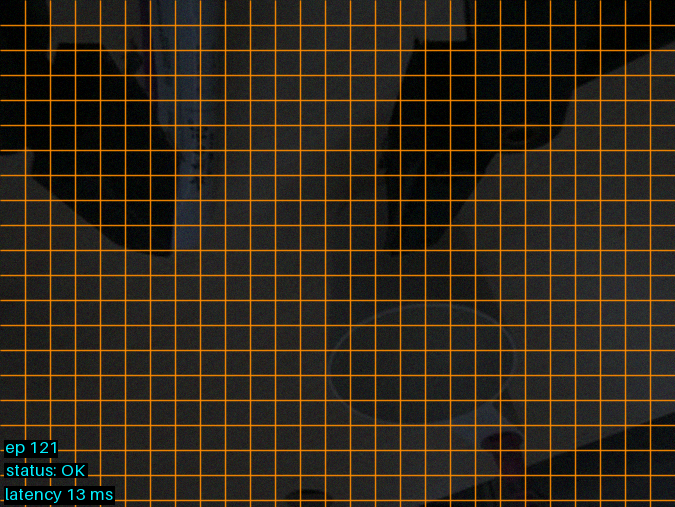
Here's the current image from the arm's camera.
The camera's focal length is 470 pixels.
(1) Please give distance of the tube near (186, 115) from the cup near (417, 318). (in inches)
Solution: 6 inches
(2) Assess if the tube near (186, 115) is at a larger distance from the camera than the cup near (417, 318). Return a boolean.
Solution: false
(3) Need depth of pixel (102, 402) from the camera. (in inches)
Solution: 14 inches
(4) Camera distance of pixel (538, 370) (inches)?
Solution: 13 inches
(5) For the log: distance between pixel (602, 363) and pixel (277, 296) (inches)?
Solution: 9 inches
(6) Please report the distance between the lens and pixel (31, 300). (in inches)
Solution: 12 inches
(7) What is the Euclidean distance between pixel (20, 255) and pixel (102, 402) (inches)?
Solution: 6 inches
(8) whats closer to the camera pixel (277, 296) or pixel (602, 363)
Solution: pixel (277, 296)
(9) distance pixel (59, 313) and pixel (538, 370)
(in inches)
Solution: 13 inches
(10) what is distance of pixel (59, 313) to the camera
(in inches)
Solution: 12 inches
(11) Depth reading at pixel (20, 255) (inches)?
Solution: 11 inches
